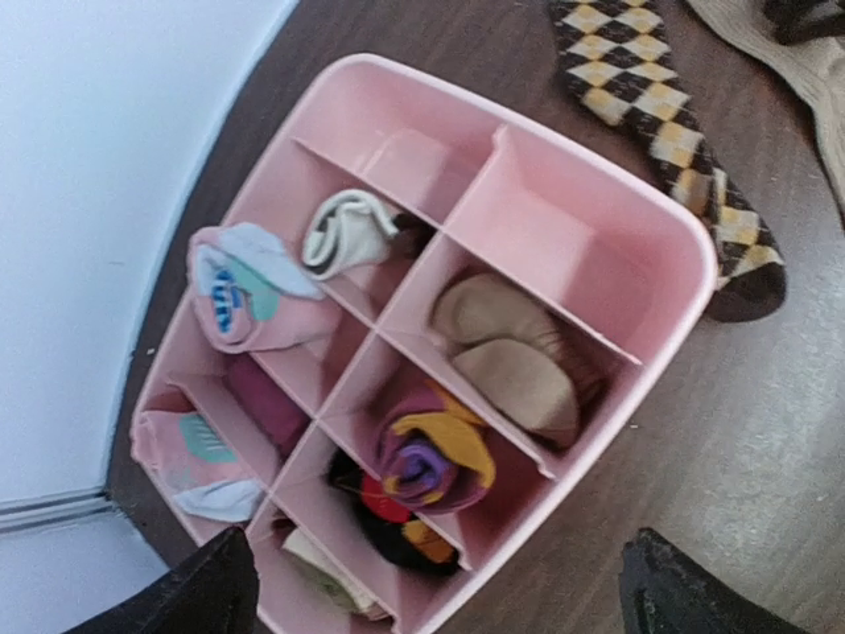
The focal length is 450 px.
The distance from the gripper fingertips to the dark brown argyle sock is what? Reply in plain English.
About 29.4 cm.
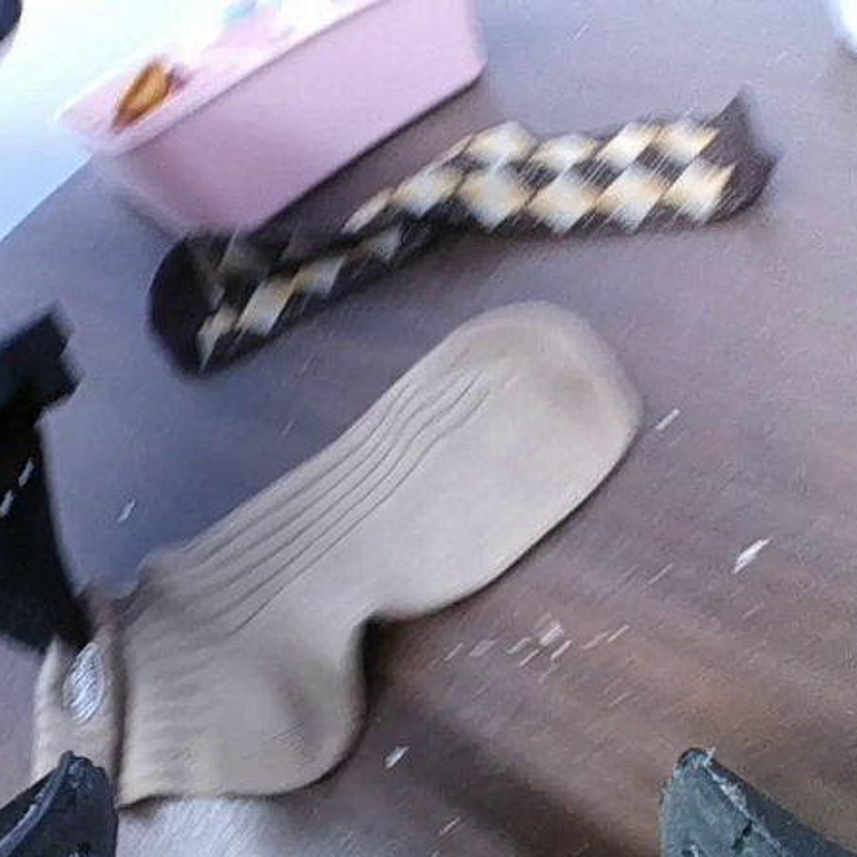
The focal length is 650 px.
The distance from the gripper fingertips to the tan sock is what? Reply in plain English.
About 10.8 cm.
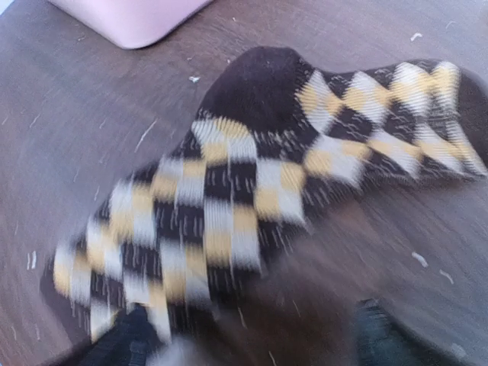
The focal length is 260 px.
The distance from the gripper fingertips to the pink tray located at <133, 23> is what? Reply in plain English.
About 18.2 cm.
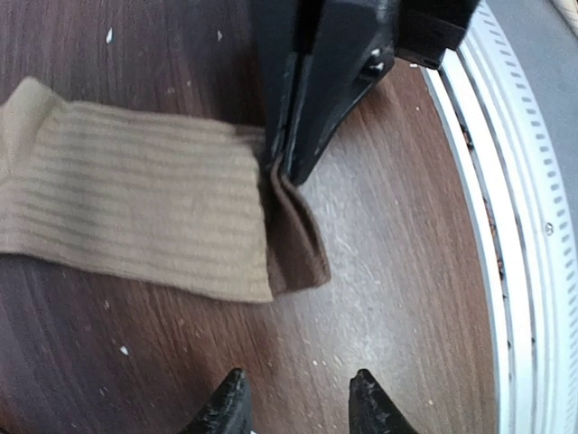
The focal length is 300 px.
The distance from the gripper fingertips to the tan ribbed sock located at <145, 196> is what? Reply in plain English.
About 9.9 cm.
